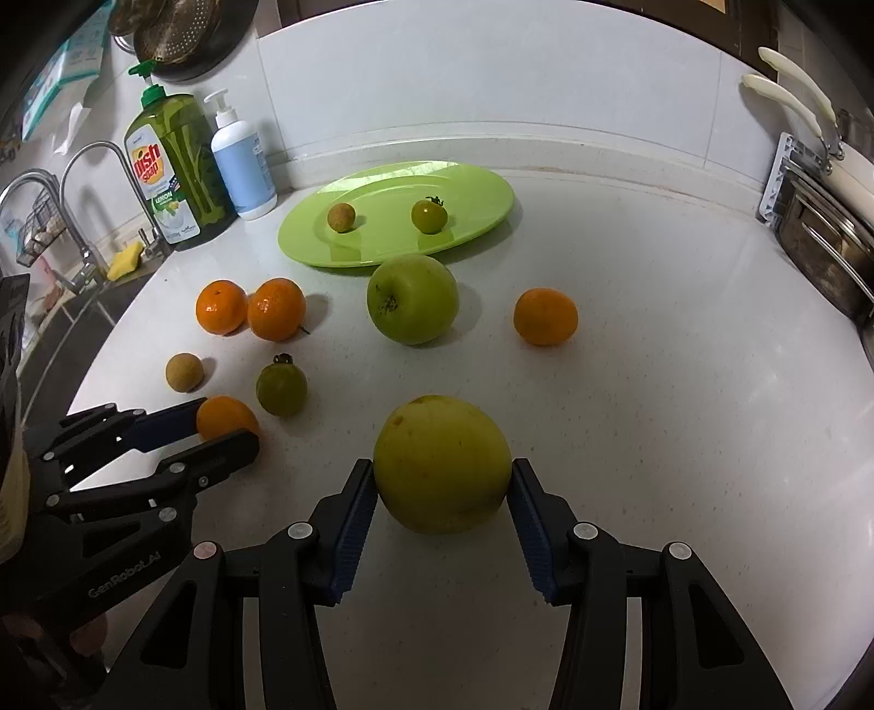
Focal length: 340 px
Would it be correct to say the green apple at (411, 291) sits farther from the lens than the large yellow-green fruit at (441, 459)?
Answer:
yes
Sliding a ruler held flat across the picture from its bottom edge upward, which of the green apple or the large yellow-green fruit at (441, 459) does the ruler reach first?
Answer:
the large yellow-green fruit
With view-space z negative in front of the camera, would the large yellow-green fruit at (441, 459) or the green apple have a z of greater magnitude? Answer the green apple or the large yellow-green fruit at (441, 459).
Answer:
the green apple
